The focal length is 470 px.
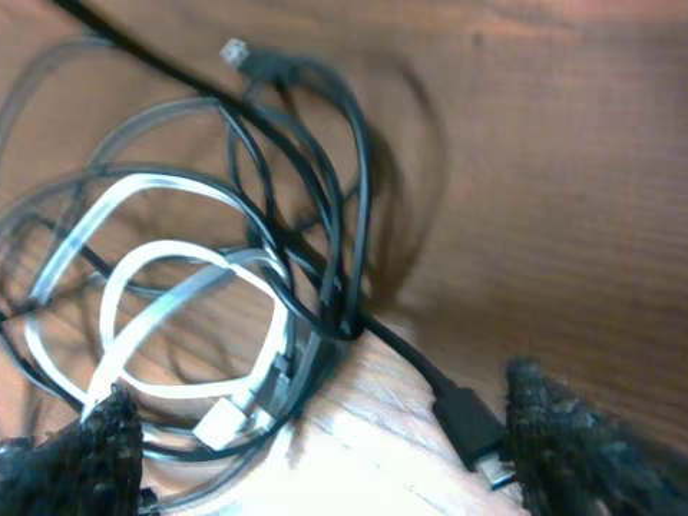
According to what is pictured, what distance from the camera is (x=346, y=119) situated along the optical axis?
21.3 cm

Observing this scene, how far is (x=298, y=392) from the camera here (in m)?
0.183

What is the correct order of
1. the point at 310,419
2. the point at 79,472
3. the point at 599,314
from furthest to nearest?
the point at 310,419, the point at 599,314, the point at 79,472

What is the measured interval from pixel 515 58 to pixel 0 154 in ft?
1.050

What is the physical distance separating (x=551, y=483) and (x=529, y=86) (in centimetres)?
16.4

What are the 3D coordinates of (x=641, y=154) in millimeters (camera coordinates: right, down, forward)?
(104, -37, 171)

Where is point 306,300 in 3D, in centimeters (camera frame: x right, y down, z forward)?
(-1.7, 1.8, 19.8)

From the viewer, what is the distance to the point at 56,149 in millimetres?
276

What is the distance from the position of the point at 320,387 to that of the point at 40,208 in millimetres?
211

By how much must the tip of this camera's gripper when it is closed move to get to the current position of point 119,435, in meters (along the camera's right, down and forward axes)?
(-0.034, -0.001, -0.012)

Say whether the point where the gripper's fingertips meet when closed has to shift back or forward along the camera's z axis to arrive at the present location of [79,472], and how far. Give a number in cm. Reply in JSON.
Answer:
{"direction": "back", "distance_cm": 2.5}

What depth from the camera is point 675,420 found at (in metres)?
0.151

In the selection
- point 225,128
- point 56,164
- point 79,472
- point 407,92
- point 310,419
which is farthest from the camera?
point 56,164

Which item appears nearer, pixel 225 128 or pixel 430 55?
pixel 430 55

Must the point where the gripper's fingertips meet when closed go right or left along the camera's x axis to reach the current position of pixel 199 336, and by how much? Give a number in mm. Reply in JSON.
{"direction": "left", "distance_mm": 59}

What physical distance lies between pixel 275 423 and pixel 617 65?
0.190m

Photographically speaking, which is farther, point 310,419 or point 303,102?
point 303,102

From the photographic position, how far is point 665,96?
173mm

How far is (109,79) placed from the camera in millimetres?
275

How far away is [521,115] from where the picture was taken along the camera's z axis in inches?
7.41

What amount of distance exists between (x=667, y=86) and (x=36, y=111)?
0.345 m

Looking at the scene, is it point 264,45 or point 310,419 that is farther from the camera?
point 264,45

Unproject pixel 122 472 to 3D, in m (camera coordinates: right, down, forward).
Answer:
(-0.042, 0.041, 0.085)

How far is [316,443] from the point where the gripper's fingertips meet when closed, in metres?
0.097

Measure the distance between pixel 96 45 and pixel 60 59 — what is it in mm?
33

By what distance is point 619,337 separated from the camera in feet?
0.527

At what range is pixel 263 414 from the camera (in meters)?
0.191
